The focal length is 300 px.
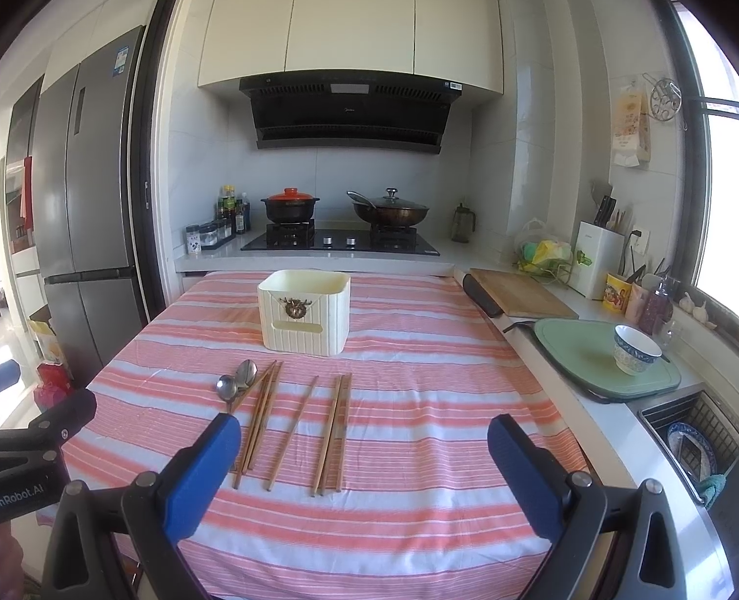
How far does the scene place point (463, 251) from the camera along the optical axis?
122.2cm

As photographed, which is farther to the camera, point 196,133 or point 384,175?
point 384,175

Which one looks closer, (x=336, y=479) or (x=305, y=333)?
(x=336, y=479)

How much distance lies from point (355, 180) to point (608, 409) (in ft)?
4.669

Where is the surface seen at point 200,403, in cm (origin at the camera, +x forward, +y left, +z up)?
(39.9, 26.8, -15.9)

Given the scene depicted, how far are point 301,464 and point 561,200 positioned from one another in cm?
118.5

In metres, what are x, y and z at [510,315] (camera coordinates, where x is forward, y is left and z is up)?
(0.623, -0.317, -0.030)

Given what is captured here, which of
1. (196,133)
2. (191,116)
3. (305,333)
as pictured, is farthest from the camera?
(196,133)

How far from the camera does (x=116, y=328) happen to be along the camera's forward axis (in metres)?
0.982

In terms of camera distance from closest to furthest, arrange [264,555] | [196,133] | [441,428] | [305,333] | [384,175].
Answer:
1. [264,555]
2. [441,428]
3. [305,333]
4. [196,133]
5. [384,175]

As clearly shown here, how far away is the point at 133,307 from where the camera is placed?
0.948m

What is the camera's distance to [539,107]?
0.864 metres

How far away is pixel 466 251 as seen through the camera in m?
1.246

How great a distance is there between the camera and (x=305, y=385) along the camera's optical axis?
0.470 m

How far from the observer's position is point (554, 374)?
0.429m

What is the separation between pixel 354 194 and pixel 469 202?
0.739m

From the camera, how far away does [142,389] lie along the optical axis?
0.401 m

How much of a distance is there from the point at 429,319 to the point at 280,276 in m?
0.363

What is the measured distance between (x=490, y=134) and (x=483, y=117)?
0.142 m

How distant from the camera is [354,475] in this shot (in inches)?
12.36

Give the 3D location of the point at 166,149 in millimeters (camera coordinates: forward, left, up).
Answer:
(783, 706, 554)

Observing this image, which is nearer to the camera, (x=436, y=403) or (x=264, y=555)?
(x=264, y=555)

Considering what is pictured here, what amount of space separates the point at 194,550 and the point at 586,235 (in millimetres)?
1231
